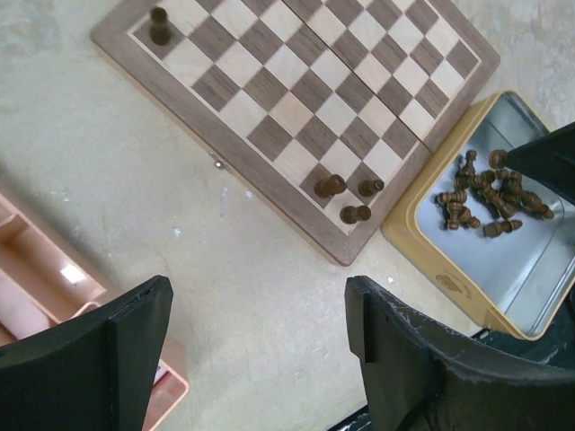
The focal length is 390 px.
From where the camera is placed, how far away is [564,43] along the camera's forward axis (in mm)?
478

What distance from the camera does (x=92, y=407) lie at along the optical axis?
8.6 centimetres

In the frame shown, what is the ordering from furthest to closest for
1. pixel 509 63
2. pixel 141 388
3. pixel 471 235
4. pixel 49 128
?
1. pixel 509 63
2. pixel 471 235
3. pixel 49 128
4. pixel 141 388

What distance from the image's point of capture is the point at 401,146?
370 millimetres

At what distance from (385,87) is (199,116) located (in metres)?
0.18

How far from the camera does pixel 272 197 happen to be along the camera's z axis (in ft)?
1.09

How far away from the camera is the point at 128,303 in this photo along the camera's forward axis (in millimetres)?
109

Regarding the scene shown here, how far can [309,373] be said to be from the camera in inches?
14.01

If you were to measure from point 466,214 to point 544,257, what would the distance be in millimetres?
120

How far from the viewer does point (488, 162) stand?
0.42 meters

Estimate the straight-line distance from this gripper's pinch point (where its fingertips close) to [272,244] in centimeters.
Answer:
20.6

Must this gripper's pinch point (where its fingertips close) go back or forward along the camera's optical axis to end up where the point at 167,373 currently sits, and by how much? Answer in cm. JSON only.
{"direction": "forward", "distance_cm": 12.2}

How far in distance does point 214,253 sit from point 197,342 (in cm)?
7.7

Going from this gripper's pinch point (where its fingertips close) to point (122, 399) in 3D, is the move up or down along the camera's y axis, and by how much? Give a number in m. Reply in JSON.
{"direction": "down", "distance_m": 0.022}

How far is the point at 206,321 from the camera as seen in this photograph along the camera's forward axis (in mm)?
333

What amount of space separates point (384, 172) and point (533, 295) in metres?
0.21

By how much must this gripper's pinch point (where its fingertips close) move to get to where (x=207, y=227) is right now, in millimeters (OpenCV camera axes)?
(-61, -16, 191)

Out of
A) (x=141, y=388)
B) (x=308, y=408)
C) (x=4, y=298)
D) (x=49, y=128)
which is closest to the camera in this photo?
(x=141, y=388)

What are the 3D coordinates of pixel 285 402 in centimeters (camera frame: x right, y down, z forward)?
(-0.2, 17.0, 34.8)

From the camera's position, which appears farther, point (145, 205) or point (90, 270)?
point (145, 205)

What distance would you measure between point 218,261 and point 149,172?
0.10m

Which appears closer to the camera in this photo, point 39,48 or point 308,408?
point 39,48

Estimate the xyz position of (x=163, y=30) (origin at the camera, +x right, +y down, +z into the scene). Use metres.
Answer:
(-0.097, -0.144, 0.299)

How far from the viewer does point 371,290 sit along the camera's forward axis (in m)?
0.12

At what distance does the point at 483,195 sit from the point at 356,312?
33.2cm

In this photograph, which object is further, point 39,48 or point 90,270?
point 39,48

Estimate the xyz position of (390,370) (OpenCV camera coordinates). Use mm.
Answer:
(26, 39, 97)
